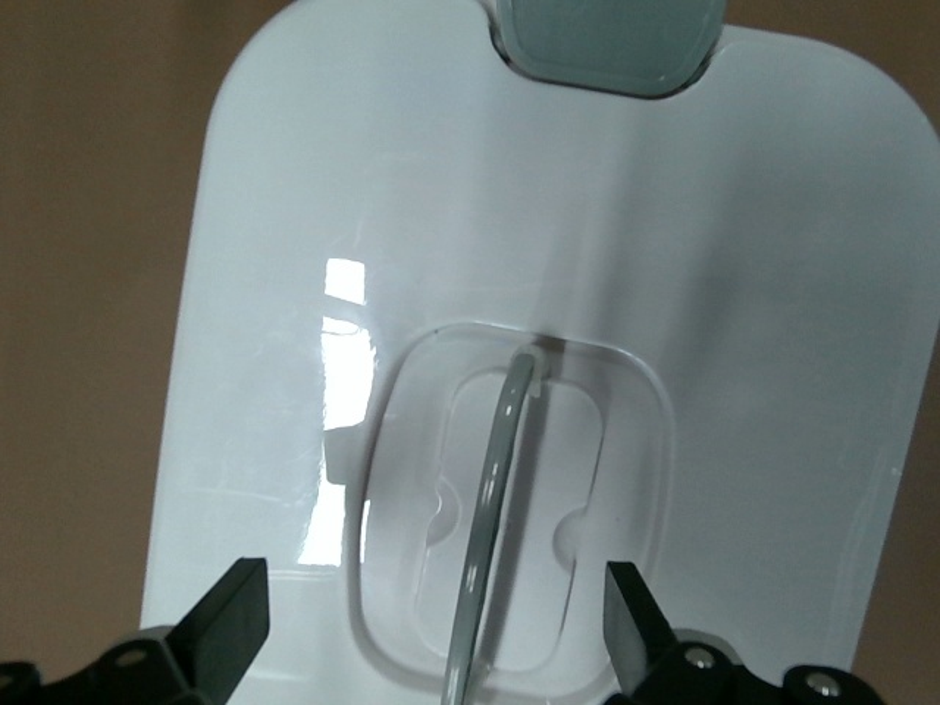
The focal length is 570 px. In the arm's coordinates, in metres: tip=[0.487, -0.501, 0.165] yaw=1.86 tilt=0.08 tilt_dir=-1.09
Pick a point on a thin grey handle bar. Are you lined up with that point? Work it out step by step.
Thin grey handle bar: pixel (497, 485)
Going straight down, the gripper lands at: (454, 522)
Error right in the picture ≈ 0.015 m
Error up in the picture ≈ 0.015 m
Picture right, in the arm's axes = (cos(yaw), sin(yaw)) = (cos(1.86), sin(1.86)) = (-0.285, 0.958)
Picture up, in the arm's axes = (-sin(yaw), cos(yaw)) = (-0.958, -0.285)
Move = error right × picture right + error up × picture up = 0.015 × (-0.285, 0.958) + 0.015 × (-0.958, -0.285) = (-0.019, 0.010) m
Goal = tip + move = (0.487, -0.501) + (-0.019, 0.010) = (0.468, -0.491) m
Length of the move = √((-0.019)² + 0.010²) = 0.021 m
Lined up (within 0.02 m)? 0.021 ≥ 0.02, so no
